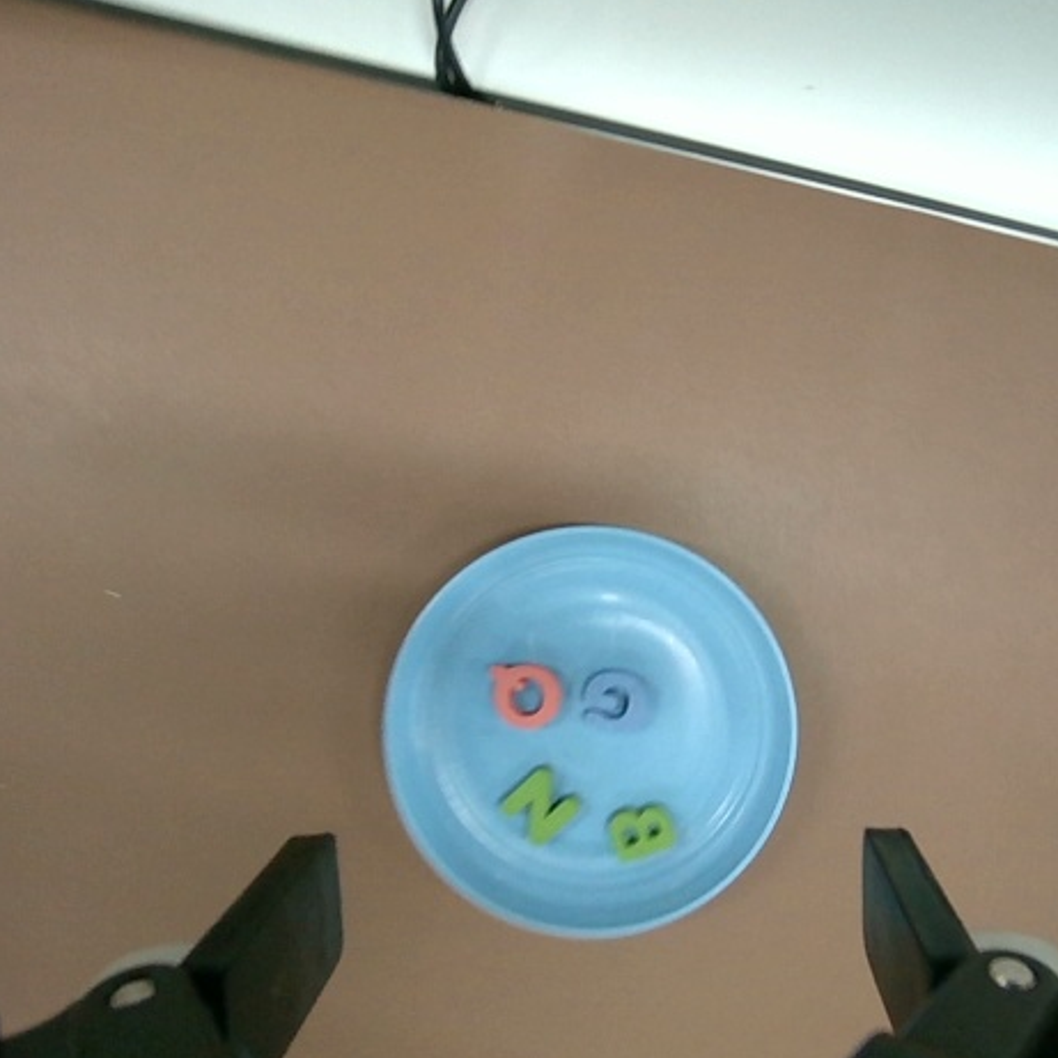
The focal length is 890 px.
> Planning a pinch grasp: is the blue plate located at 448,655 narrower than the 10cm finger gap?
nope
